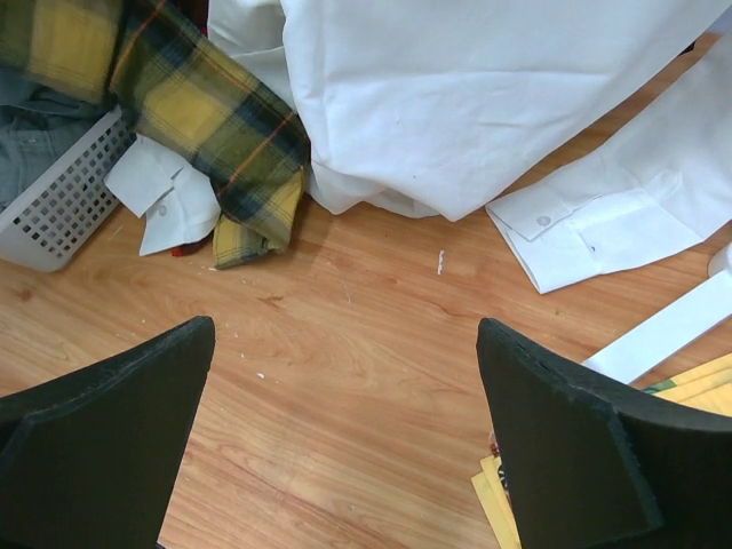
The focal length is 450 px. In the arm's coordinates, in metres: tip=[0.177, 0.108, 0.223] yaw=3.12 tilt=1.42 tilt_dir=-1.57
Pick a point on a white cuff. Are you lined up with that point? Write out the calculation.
White cuff: at (595, 229)
Going straight down, the gripper lands at: (388, 449)
Gap right in the image ≈ 0.194 m
Gap up in the image ≈ 0.182 m
Image right, in the arm's axes = (cos(yaw), sin(yaw)) = (cos(3.12), sin(3.12)) = (-1.000, 0.022)
Image up, in the arm's axes = (-sin(yaw), cos(yaw)) = (-0.022, -1.000)
Move = gap right * image right + gap up * image up = 0.194 * (-1.000, 0.022) + 0.182 * (-0.022, -1.000) = (-0.198, -0.178) m
Target = tip + move = (0.177, 0.108) + (-0.198, -0.178) = (-0.021, -0.070) m
Distance to move = sqrt((-0.198)^2 + (-0.178)^2) = 0.266 m
Lined up (within 0.02 m)? 0.266 >= 0.02, so no
